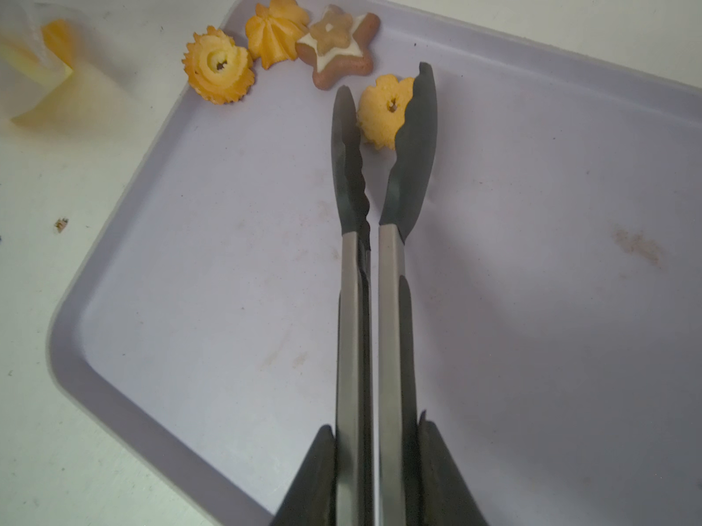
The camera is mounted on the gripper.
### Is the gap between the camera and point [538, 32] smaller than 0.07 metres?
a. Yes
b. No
b

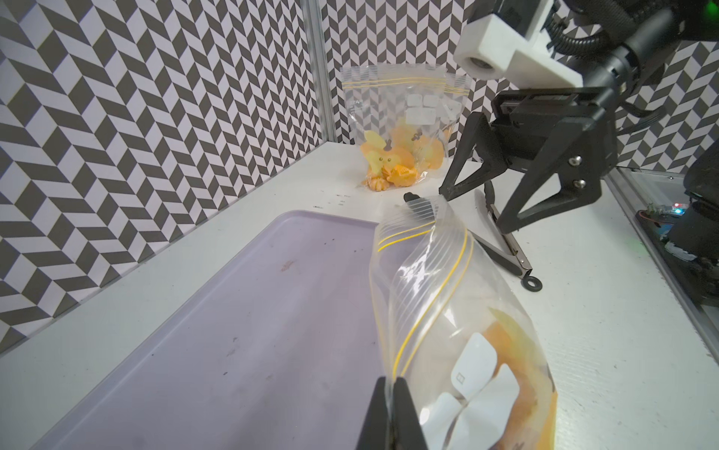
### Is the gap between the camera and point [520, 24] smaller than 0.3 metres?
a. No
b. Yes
b

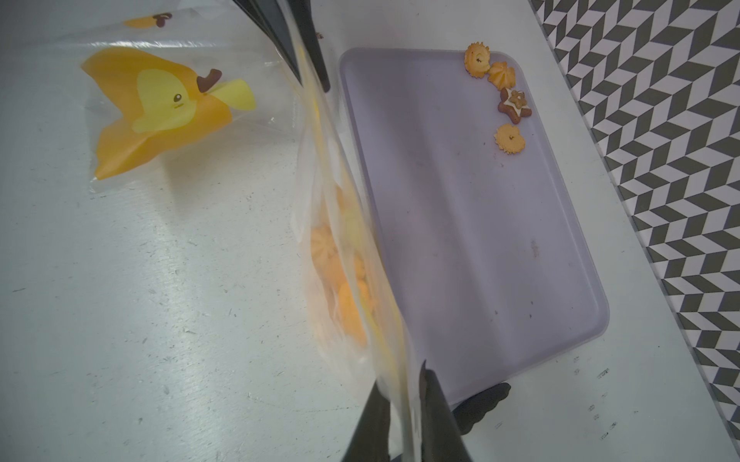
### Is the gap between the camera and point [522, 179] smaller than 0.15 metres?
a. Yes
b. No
b

